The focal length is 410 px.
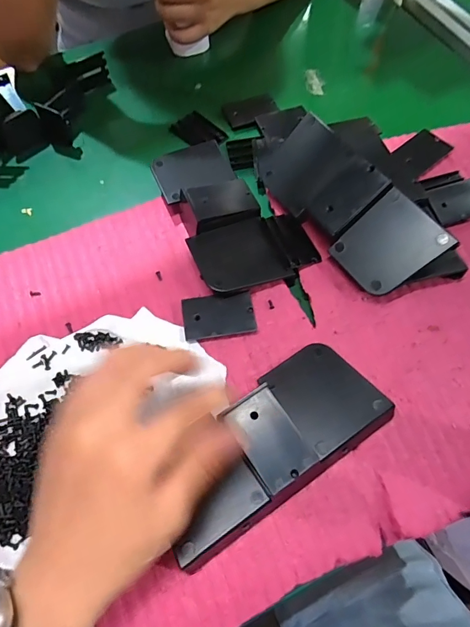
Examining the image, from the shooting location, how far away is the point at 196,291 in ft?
1.115

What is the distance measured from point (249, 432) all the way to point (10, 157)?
373 mm

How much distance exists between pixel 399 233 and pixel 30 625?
0.325 meters

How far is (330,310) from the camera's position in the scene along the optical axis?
329 millimetres

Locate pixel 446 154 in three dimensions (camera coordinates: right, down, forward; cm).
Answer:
(20.3, -15.2, 39.7)

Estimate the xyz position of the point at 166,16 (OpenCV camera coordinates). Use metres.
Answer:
(-0.072, -0.313, 0.435)

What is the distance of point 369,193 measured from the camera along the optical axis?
1.054 ft

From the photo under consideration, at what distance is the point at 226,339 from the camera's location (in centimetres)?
32.1

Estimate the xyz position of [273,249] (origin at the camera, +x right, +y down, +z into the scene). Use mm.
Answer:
(32, -53, 343)

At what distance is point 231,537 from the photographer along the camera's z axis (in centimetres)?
25.2

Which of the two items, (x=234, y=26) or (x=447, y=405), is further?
(x=234, y=26)

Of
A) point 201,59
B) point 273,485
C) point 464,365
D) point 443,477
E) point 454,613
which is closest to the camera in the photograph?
point 273,485

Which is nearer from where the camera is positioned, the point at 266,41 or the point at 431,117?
the point at 431,117

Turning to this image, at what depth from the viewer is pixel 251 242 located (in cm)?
34.7

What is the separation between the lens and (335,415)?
0.281 metres

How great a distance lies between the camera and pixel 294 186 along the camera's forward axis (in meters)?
0.360

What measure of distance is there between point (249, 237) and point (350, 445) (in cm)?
18.1

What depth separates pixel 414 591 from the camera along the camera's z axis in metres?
0.424

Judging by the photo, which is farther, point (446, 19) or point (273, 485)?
point (446, 19)

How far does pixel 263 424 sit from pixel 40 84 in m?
0.458

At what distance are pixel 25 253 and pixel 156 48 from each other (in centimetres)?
31.4

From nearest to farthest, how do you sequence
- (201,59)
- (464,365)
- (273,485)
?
(273,485), (464,365), (201,59)

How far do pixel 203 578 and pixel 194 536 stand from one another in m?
0.027
